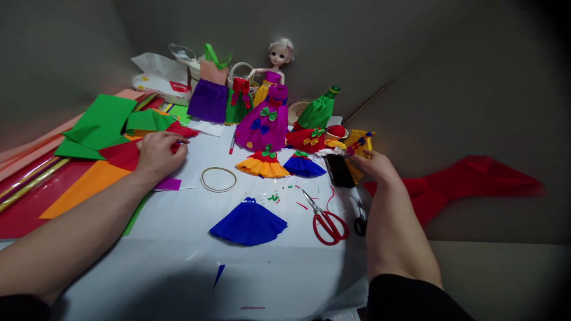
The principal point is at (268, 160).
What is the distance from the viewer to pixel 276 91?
1.039ft

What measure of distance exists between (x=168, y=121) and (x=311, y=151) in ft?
1.51

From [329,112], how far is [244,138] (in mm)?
280

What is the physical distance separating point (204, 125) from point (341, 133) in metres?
0.49

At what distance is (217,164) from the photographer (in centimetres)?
37.1

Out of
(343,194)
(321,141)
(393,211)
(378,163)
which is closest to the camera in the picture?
(393,211)

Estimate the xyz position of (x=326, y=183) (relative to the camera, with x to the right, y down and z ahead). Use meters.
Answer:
(0.183, 0.095, 0.440)

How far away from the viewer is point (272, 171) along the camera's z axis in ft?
1.25

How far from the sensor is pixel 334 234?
329 mm

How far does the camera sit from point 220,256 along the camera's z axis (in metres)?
0.25

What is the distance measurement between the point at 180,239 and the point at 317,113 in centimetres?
52.5

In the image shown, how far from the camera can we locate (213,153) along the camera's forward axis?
394 millimetres

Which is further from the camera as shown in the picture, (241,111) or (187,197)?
(241,111)

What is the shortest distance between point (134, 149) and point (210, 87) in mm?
297

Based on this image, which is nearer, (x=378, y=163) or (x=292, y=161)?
(x=378, y=163)

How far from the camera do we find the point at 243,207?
0.30 metres

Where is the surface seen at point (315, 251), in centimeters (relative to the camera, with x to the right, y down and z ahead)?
(10.0, 25.8, 29.6)

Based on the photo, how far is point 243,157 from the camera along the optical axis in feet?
1.36

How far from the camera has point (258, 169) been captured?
374 mm

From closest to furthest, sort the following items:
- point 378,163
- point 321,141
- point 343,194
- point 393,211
point 393,211
point 378,163
point 343,194
point 321,141

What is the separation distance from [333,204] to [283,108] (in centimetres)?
37.3

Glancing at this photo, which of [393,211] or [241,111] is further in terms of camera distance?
[241,111]

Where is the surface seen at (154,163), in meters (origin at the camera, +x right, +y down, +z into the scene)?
(-0.215, 0.007, 0.262)
